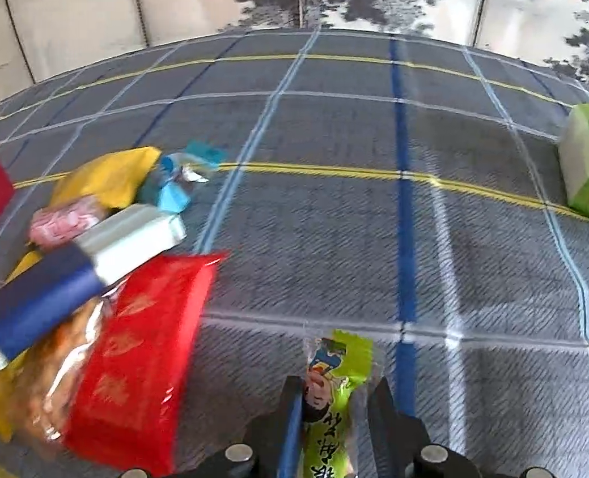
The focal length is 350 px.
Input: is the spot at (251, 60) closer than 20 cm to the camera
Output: no
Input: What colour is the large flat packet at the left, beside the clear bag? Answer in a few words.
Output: Bright red
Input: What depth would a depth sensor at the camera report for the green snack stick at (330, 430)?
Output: 9.4 cm
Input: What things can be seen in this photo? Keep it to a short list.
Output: Wrapped snacks, a blue and white item, a checked cloth, gripper jaws
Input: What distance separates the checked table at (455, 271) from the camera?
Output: 15.8 cm
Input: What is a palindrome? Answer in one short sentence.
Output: A palindrome is a word or phrase that reads the same forwards and backwards.
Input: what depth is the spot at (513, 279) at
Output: 15.2 cm
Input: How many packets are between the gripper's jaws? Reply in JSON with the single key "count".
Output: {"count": 1}
